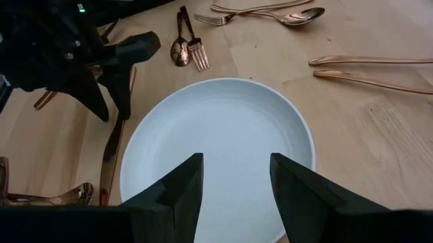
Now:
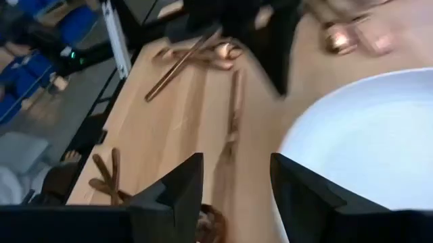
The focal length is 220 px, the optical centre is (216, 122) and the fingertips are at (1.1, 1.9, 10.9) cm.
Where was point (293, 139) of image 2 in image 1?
[141, 133]
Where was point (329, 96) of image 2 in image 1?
[166, 99]
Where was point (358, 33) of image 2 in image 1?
[192, 54]
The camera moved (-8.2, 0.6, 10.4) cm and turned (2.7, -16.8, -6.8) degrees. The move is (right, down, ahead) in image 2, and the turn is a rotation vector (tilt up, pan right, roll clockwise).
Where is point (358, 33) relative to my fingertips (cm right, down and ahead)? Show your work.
Match in image 1: (192, 54)
Lens distortion: small
Without the rotation = (192, 54) rotated by (-2.7, 16.8, 6.8) degrees = (265, 66)
Parallax in x = 265 − 358 = -93 px
Pixels from centre = 265 − 216 = 49 px
Depth = (focal length × move right − pixels from centre × move ahead) ÷ parallax = (220 × (-8.2) − 49 × 10.4) ÷ (-93) = (-1804 − 509.6) ÷ (-93) = -2313.6 ÷ (-93) = 24.9 cm
Right of the camera ≈ 16.3 cm
Down from the camera ≈ -10.2 cm
From the fingertips = (right, down, depth) − fingertips = (16.3, -10.2, 24.9) − (1.1, 1.9, 10.9) = (15.2, -12.1, 14.0) cm
If I closed now, would that point be between the fingertips? no
